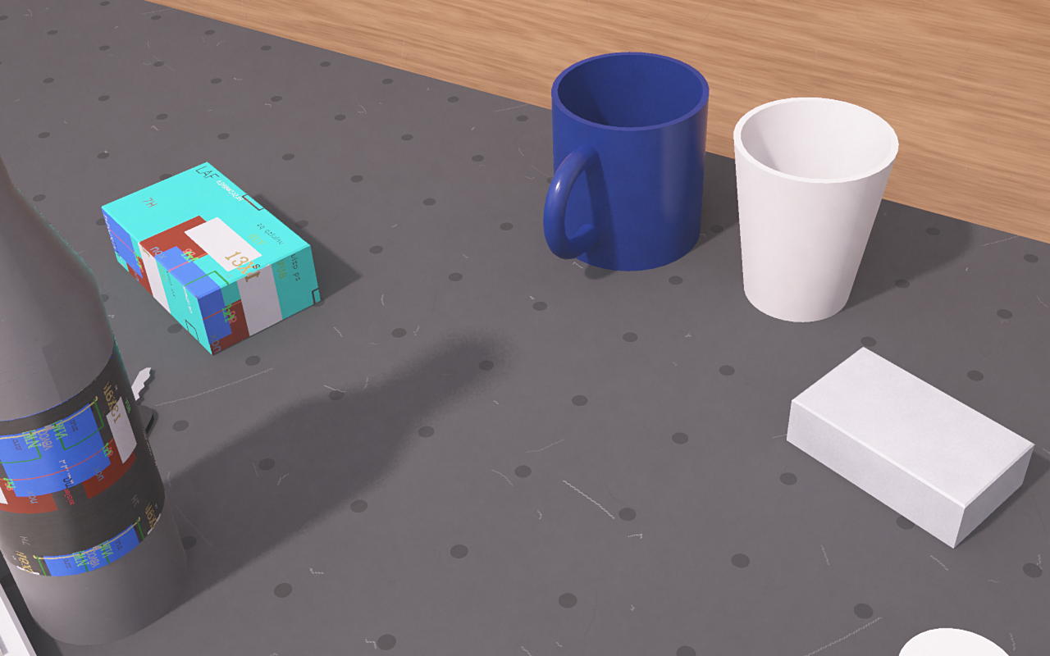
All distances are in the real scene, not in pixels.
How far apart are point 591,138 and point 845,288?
13.6 centimetres

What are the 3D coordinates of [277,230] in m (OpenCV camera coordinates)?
(-0.118, -0.046, 0.601)

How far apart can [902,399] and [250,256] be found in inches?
11.71

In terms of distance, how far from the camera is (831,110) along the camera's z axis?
0.577 metres

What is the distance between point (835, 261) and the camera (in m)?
0.561

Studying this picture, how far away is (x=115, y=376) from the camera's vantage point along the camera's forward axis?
415 mm

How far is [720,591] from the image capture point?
18.57 inches

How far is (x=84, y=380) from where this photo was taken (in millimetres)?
399

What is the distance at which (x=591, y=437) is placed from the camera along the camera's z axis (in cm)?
53.6

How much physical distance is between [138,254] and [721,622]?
331mm

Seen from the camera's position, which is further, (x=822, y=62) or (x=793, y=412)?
(x=822, y=62)

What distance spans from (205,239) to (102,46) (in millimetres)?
301

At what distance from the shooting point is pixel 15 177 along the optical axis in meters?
0.711

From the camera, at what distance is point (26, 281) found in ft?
1.230

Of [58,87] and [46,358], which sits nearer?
[46,358]

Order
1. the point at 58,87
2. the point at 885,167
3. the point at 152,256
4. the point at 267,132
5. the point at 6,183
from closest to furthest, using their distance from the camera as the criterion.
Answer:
the point at 6,183, the point at 885,167, the point at 152,256, the point at 267,132, the point at 58,87

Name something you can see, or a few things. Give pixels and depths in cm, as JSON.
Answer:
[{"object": "mug", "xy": [627, 167], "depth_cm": 58.4}, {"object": "cup", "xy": [807, 216], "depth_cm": 54.0}]

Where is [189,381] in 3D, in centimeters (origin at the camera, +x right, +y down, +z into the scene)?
(-15.3, 2.4, 57.3)
